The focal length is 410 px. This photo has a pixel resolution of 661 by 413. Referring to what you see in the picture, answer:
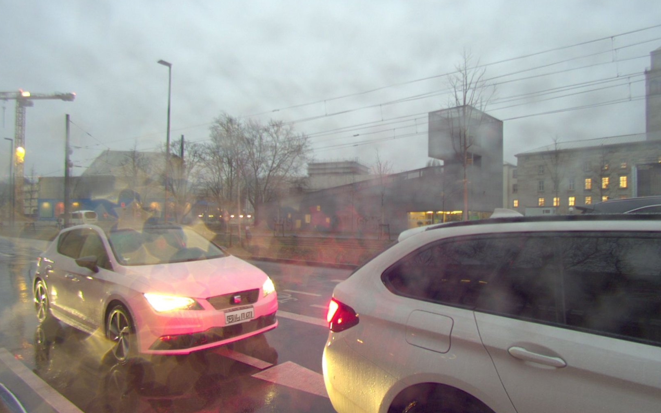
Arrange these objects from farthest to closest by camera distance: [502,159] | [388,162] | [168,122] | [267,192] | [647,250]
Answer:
1. [267,192]
2. [502,159]
3. [388,162]
4. [168,122]
5. [647,250]

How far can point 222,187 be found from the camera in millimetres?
66943

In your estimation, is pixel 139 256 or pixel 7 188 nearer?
pixel 139 256

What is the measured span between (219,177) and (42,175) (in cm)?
3486

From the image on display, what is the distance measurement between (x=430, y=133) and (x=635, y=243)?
45.1 meters

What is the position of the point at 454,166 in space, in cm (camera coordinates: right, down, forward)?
(1317, -410, 4265)

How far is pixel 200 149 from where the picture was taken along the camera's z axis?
76536 mm

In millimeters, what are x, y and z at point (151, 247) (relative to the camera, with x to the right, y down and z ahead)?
(-2588, 585, 6034)

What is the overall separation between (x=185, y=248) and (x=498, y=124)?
1893 inches

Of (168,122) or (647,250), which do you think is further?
(168,122)

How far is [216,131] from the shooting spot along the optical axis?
79.1m

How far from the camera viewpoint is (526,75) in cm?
172

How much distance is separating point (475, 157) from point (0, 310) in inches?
1732

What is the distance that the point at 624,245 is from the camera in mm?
1669

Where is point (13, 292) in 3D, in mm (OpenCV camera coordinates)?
(-6484, 1713, 8629)

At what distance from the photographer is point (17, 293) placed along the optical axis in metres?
8.60

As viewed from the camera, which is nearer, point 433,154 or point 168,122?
point 168,122

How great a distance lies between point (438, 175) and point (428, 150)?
9.85 feet

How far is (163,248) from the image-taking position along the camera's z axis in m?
6.12

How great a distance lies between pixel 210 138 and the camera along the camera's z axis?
65989mm

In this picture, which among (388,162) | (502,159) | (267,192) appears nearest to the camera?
(388,162)

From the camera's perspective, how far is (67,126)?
114 feet

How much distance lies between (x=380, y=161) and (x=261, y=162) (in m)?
51.0
